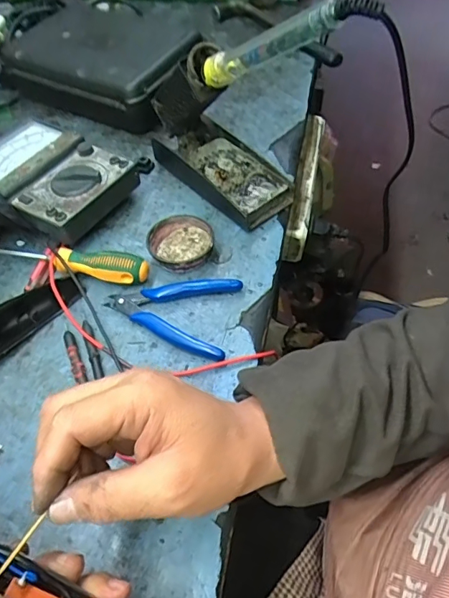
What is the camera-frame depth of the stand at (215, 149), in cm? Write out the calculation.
Edge pixels: (172, 71), (256, 227)
Physical size across the line of sight ≈ 17.4 cm
Size in the image = √((256 − 172)² + (227 − 71)²) = 177 px
Focal length ≈ 470 px
Distance = focal length × physical size / size in the image = 470 × 17.4 / 177 = 46.2 cm
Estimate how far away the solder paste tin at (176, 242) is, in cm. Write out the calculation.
Edge pixels: (146, 242), (214, 242)
Physical size across the line of sight ≈ 6.6 cm
Size in the image = 214 − 146 = 68 px
Distance = focal length × physical size / size in the image = 470 × 6.6 / 68 = 45.6 cm
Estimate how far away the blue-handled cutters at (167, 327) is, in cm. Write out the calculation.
Edge pixels: (104, 305), (242, 283)
Physical size across the line of sight ≈ 12.4 cm
Size in the image = √((242 − 104)² + (305 − 283)²) = 140 px
Distance = focal length × physical size / size in the image = 470 × 12.4 / 140 = 41.6 cm
